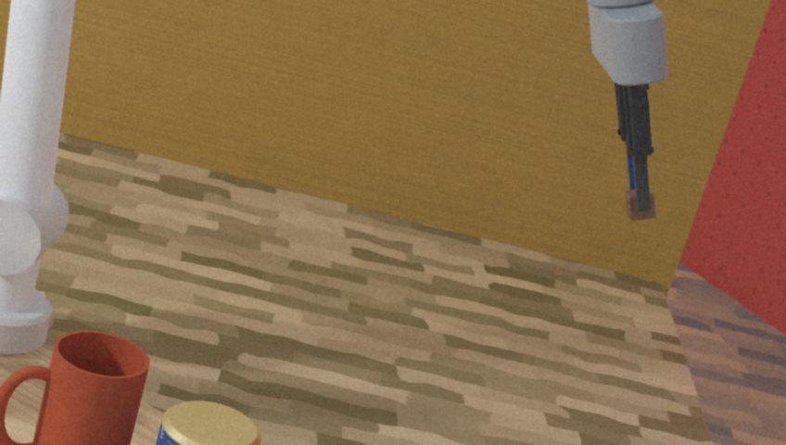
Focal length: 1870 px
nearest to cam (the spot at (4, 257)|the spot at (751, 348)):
the spot at (4, 257)
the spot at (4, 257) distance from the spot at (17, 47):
0.18 meters
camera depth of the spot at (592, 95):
2.09 meters
